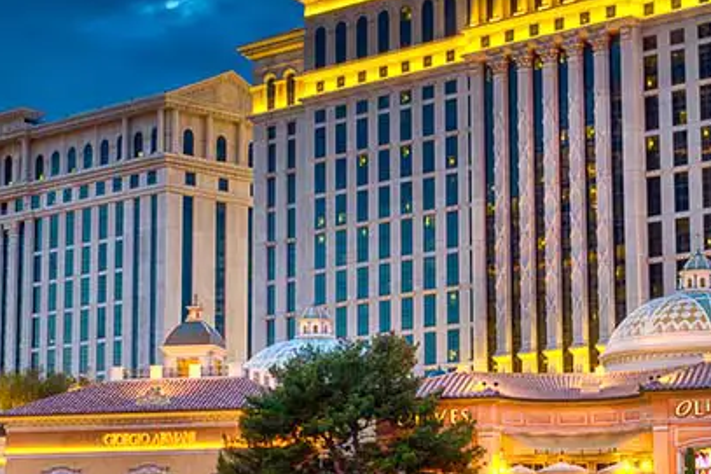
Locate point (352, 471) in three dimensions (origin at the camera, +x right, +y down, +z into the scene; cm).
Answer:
(-11, 885, 7572)

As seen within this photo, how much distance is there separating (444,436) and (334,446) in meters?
4.28

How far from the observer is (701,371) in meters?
79.1

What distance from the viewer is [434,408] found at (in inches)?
3006

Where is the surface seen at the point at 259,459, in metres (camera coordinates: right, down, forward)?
(-3.62, 8.44, 76.53)

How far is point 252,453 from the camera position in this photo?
76.9 meters

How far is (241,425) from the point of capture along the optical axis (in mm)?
77275

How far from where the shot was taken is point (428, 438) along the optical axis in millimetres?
74633

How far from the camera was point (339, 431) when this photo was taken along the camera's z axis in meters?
75.4

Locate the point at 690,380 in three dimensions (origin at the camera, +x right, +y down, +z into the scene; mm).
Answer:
(13268, 5693, 78249)

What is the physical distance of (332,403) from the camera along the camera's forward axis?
75571 mm

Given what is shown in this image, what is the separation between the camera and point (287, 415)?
76.0m

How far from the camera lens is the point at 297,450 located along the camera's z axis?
7583cm
